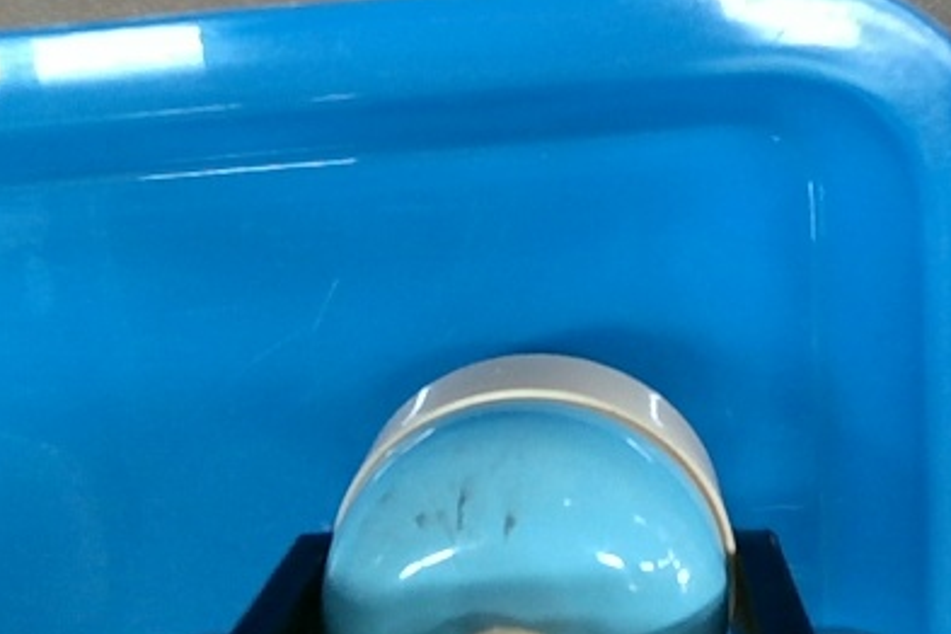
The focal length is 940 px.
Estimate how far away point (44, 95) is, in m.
0.130
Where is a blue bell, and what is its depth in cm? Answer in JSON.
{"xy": [533, 601], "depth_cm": 11.7}
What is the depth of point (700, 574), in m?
0.124
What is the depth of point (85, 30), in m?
0.127
